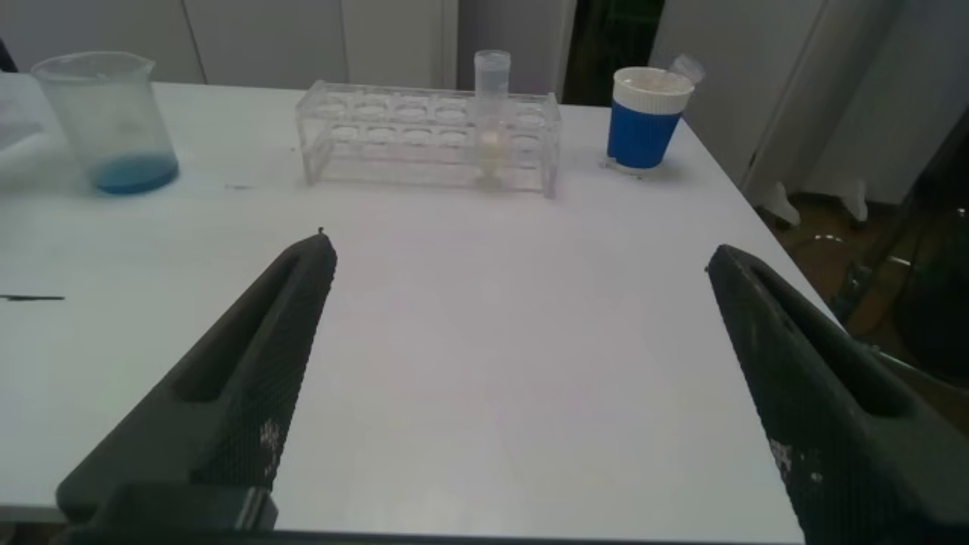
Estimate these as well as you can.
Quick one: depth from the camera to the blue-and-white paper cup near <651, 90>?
It's about 49.8 centimeters away.
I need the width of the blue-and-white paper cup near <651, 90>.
Probably around 6.3 centimeters.
